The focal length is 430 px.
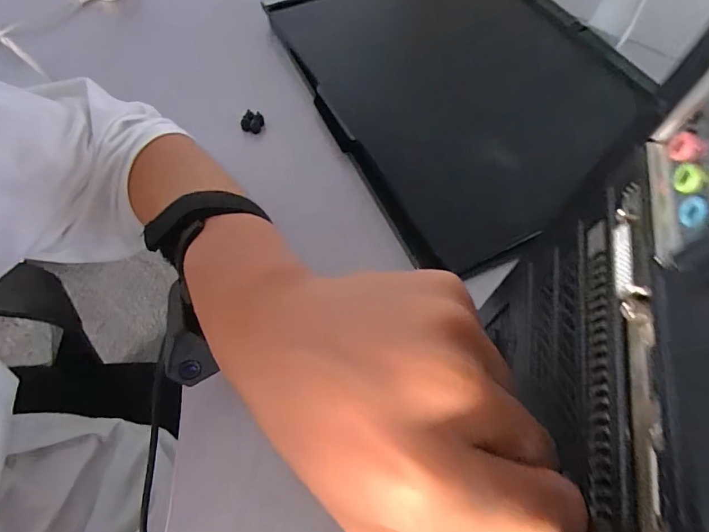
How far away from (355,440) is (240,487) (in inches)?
7.40

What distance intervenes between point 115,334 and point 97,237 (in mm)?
908

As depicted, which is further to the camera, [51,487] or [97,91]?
[51,487]

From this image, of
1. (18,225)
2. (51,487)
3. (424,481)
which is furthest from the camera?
(51,487)

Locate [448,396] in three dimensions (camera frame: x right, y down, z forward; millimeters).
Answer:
(23, 32, 108)

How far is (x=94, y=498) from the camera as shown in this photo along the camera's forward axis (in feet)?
1.270

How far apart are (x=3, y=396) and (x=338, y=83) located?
44.2cm

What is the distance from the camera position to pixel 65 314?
0.406 m

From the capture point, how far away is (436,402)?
0.108 m

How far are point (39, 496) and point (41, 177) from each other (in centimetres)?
30.0

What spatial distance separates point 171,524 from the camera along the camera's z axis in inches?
9.92

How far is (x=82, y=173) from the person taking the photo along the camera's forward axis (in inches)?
10.24

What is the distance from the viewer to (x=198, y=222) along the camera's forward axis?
0.202 m

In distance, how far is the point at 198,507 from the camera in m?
0.256

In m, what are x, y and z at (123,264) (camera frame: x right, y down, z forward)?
(-0.641, -0.003, 1.144)

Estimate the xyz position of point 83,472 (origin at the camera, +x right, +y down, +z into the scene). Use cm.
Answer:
(-26.2, 19.9, 39.6)

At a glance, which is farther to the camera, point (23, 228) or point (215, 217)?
point (23, 228)

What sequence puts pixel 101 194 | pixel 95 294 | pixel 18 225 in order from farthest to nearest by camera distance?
pixel 95 294, pixel 101 194, pixel 18 225

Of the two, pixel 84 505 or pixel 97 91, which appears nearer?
pixel 97 91

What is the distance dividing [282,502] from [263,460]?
2.7cm

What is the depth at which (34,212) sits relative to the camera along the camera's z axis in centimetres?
24.8

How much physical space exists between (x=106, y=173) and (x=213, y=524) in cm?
23.1

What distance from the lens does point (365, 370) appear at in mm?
119
